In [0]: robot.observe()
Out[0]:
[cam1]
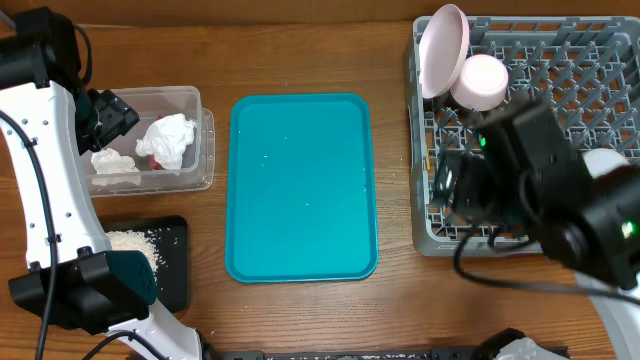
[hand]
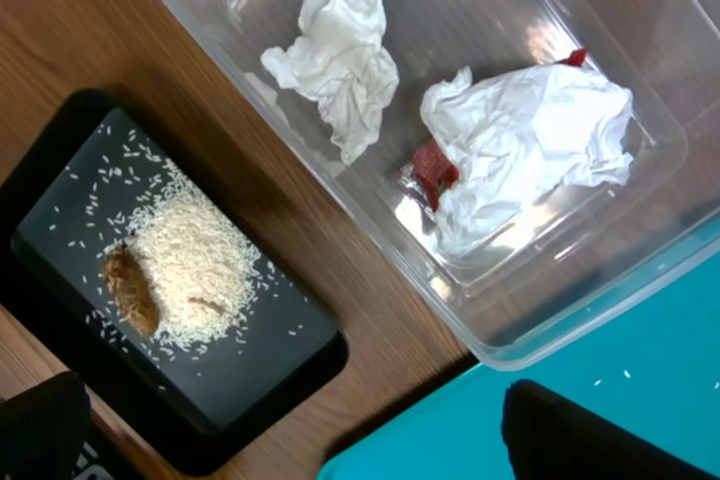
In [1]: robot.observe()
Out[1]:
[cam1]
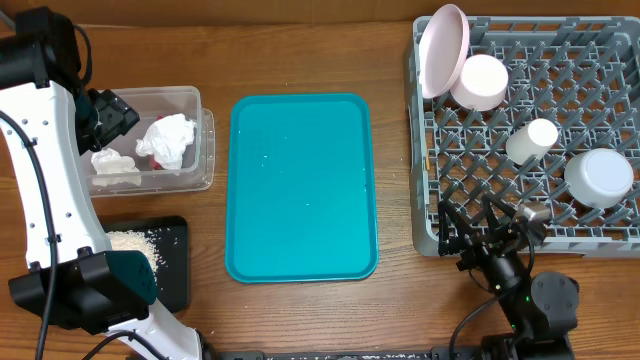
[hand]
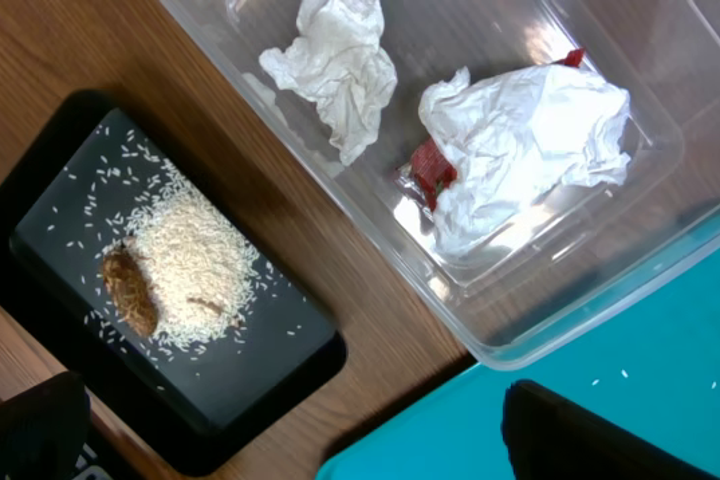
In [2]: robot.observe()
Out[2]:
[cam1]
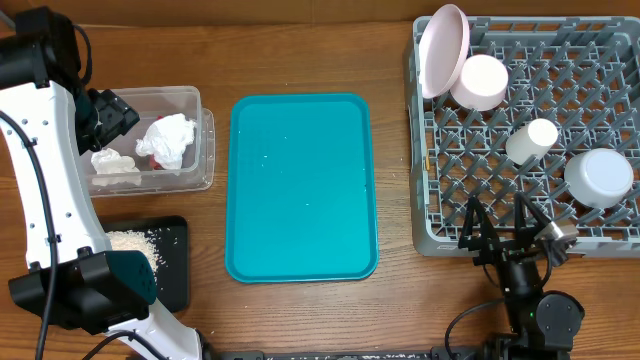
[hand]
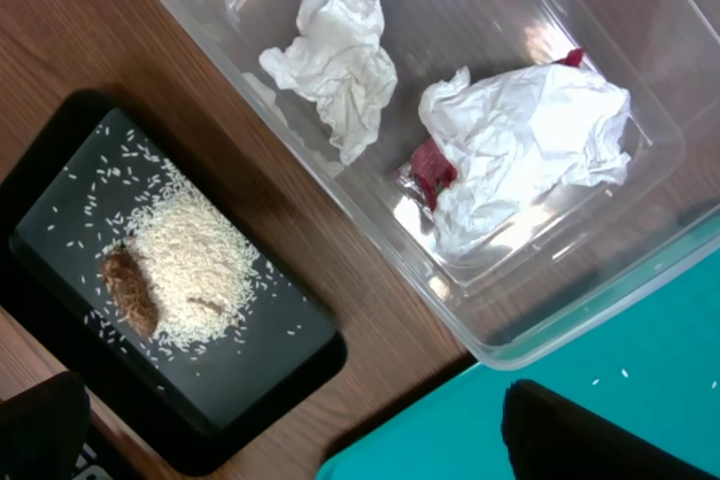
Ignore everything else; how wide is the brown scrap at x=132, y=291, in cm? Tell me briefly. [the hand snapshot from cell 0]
The estimated width of the brown scrap at x=132, y=291 is 2.7 cm.
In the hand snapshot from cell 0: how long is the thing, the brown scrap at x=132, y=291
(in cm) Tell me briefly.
The span of the brown scrap at x=132, y=291 along its longest direction is 7.3 cm.
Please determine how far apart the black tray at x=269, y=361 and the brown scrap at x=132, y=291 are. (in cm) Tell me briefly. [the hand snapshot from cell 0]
Going straight from the black tray at x=269, y=361 to the brown scrap at x=132, y=291 covers 12.5 cm.
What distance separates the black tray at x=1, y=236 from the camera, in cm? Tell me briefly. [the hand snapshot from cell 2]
The depth of the black tray at x=1, y=236 is 35.8 cm.
